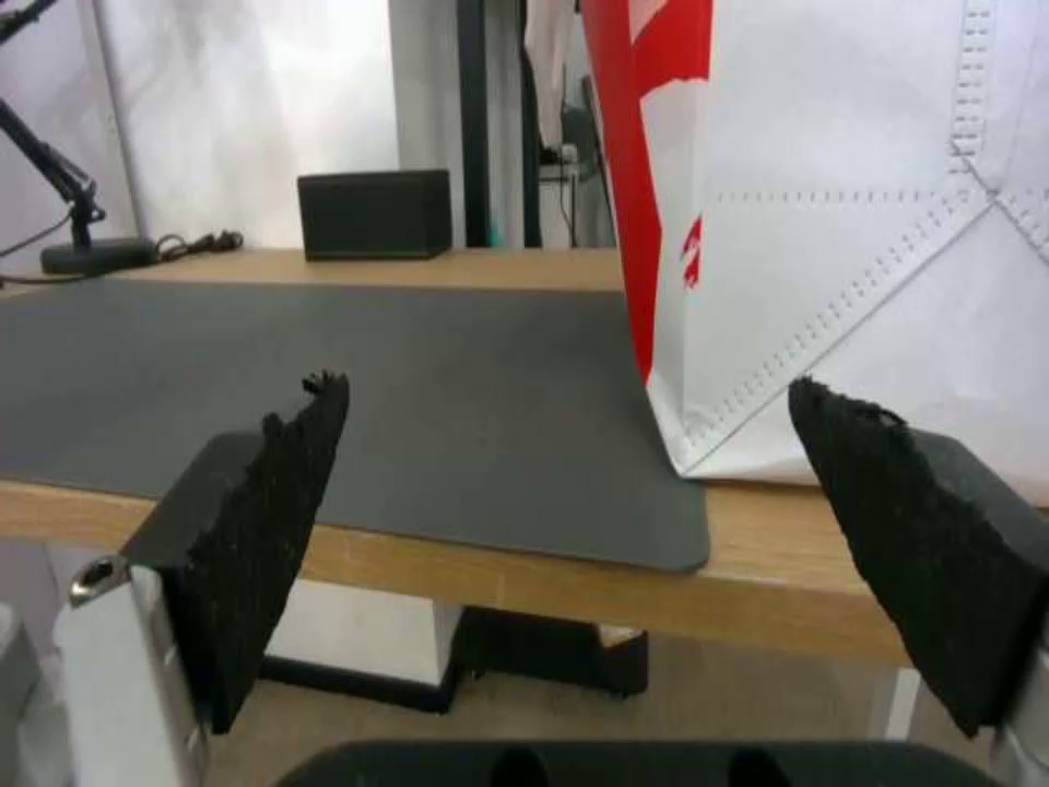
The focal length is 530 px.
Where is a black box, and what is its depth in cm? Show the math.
Position in the image: (362, 214)
Edge pixels: (302, 219), (451, 213)
Apparent span = √((451 − 302)² + (219 − 213)²) = 149 px
True span ≈ 22.4 cm
Depth = focal length × true span ÷ apparent span = 530 × 22.4 ÷ 149 = 79.7 cm
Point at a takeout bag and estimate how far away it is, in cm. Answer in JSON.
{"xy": [828, 165], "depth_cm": 20.7}
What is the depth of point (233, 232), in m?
0.95
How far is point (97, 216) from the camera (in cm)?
83.7
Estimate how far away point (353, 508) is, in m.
0.25
